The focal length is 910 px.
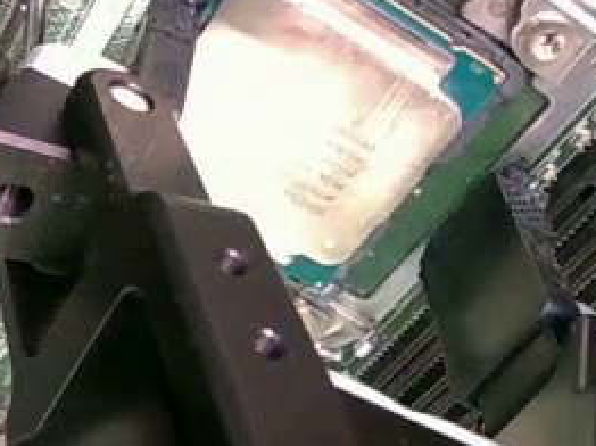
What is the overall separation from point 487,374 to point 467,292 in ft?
0.051

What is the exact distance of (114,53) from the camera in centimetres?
14.5

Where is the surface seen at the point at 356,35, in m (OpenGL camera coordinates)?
(0.009, 0.029, -0.137)

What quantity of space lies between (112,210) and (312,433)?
34mm

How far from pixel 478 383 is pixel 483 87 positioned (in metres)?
0.048

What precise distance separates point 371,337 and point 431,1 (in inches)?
2.73

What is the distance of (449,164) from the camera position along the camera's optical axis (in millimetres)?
155

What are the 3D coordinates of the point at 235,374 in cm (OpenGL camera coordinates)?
(-0.5, -1.2, -7.0)

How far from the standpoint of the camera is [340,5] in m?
0.136

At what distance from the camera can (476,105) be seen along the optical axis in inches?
5.68

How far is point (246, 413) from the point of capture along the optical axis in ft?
0.222

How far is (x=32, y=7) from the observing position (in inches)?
5.55

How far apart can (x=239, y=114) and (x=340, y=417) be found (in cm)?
8.0

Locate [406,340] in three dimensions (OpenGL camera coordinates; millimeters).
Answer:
(21, -23, -179)

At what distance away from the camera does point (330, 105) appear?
14.2 centimetres

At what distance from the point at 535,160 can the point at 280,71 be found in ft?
0.155

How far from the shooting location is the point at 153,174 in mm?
95

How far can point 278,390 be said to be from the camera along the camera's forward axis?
0.235 ft
